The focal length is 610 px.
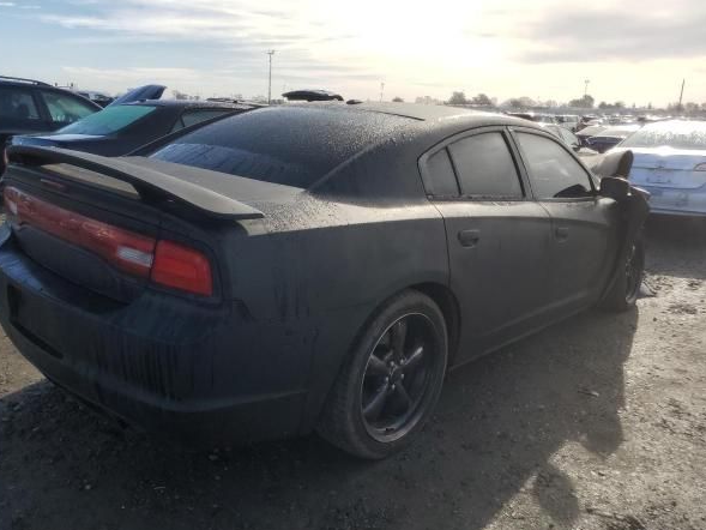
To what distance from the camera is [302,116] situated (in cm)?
319

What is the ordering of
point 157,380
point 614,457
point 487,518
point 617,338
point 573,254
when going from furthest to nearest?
point 617,338 > point 573,254 > point 614,457 > point 487,518 > point 157,380

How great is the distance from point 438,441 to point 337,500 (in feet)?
2.21

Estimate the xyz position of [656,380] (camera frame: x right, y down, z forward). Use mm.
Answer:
(1849, 705, 3727)

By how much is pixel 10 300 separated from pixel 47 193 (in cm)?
48

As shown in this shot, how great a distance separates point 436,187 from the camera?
111 inches

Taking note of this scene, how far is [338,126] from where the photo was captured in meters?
2.93

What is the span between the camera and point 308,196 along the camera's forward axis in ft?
7.79

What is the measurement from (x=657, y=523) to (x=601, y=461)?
0.42m

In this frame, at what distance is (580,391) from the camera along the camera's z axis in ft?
11.6

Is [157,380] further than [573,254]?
No

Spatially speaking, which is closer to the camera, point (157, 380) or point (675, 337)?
point (157, 380)

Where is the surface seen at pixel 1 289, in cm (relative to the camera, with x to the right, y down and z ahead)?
(-149, 10, 256)

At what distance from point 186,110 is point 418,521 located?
524 cm

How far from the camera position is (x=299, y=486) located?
2.52 metres

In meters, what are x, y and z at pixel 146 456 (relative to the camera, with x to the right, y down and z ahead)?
(-0.89, 0.82, 2.61)

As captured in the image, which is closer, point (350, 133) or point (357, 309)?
point (357, 309)

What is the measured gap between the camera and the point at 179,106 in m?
6.36

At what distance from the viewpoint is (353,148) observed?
2659 millimetres

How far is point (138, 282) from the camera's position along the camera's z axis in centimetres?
207

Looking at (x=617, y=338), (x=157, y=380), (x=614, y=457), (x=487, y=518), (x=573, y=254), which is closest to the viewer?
(x=157, y=380)

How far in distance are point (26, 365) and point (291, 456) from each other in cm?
166

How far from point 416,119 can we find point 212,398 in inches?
68.0
